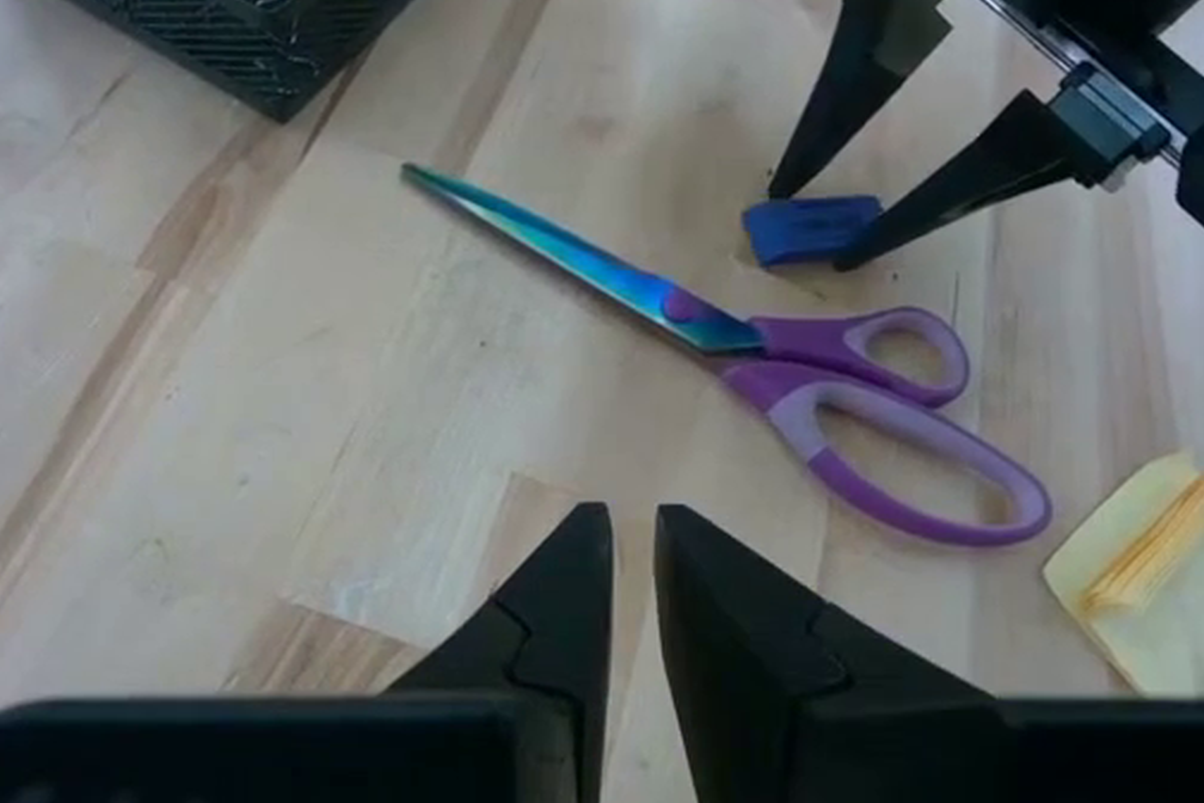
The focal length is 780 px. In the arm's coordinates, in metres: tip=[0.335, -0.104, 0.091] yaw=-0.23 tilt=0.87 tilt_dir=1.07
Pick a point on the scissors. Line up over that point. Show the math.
Scissors: pixel (794, 362)
Spot straight below the gripper: (502, 642)
Gap right in the picture ≈ 0.082 m
Gap up in the picture ≈ 0.082 m
Picture right, in the arm's axes = (cos(yaw), sin(yaw)) = (cos(-0.23), sin(-0.23)) = (0.974, -0.228)
Picture up, in the arm's axes = (-sin(yaw), cos(yaw)) = (0.228, 0.974)
Move = gap right · picture right + gap up · picture up = 0.082 · (0.974, -0.228) + 0.082 · (0.228, 0.974) = (0.099, 0.061) m
Target = tip + move = (0.335, -0.104) + (0.099, 0.061) = (0.434, -0.043) m
Distance to move = √(0.099² + 0.061²) = 0.116 m
Lined up before moving (within 0.02 m)? 0.116 ≥ 0.02, so no
